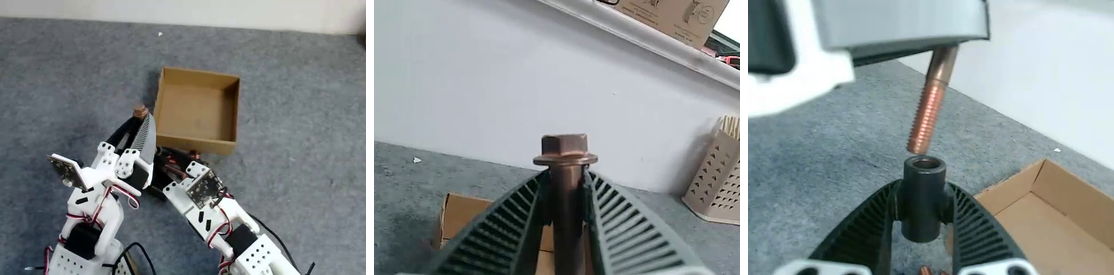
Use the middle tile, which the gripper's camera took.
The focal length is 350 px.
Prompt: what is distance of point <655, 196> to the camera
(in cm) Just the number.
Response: 66.5

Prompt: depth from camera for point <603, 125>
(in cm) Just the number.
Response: 56.0

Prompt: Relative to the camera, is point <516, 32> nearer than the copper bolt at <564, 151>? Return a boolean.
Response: false

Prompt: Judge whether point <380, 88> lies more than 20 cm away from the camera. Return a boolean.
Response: true

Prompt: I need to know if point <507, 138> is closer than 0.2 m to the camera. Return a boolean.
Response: false

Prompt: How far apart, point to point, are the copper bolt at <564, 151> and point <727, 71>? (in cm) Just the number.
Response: 54.0

